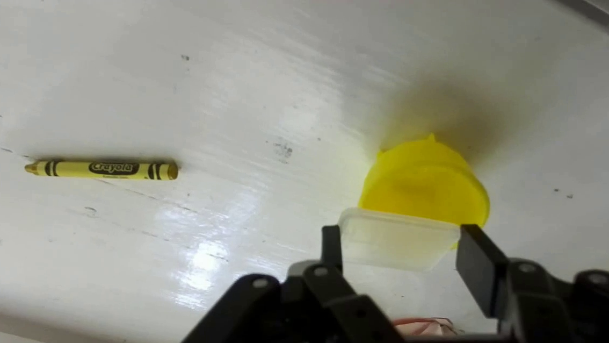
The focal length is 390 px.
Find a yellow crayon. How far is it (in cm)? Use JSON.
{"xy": [102, 169], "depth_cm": 21.6}
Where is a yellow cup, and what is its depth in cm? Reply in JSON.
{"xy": [421, 188], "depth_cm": 19.1}
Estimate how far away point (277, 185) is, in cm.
22.3
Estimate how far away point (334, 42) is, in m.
0.165
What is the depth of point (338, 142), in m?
0.199
